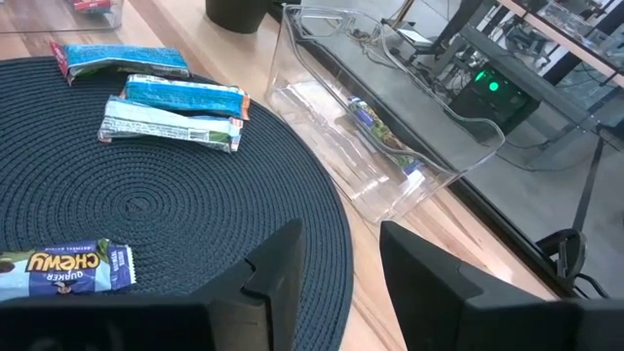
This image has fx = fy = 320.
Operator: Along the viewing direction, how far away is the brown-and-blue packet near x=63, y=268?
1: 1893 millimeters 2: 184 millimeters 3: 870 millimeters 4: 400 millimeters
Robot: 2
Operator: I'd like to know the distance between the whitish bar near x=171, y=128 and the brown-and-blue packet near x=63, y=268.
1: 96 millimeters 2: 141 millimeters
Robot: 2
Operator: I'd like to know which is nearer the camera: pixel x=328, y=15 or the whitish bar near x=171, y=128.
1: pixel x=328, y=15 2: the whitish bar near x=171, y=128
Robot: 2
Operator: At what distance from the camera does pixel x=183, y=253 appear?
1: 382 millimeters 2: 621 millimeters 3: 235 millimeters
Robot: 3
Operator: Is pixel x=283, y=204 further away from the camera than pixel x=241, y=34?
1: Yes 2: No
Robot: 2
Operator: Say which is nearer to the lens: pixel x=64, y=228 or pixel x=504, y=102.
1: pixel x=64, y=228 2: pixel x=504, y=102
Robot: 1
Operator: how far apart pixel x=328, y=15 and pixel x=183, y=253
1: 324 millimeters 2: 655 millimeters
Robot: 1
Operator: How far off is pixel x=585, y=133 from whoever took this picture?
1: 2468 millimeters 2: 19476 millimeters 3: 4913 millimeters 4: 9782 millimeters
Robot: 1
